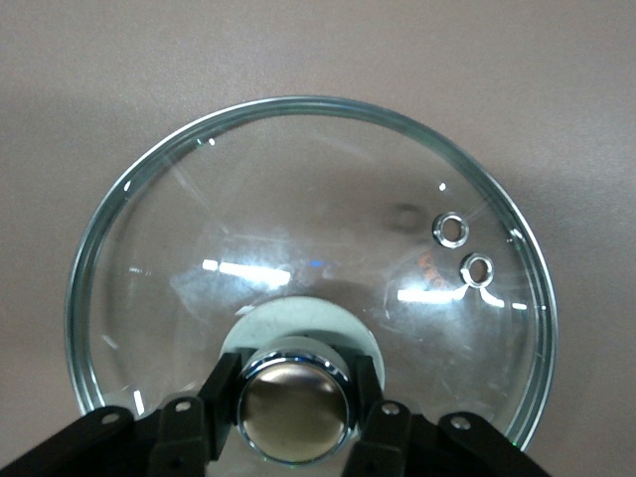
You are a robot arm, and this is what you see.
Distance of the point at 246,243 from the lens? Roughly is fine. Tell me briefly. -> Looks like 200 mm.
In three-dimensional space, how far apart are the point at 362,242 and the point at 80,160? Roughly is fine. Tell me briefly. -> Around 153 mm.
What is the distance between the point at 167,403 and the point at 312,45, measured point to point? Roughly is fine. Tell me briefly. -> It comes to 160 mm.
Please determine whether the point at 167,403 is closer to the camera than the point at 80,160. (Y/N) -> Y
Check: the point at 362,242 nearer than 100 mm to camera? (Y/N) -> N
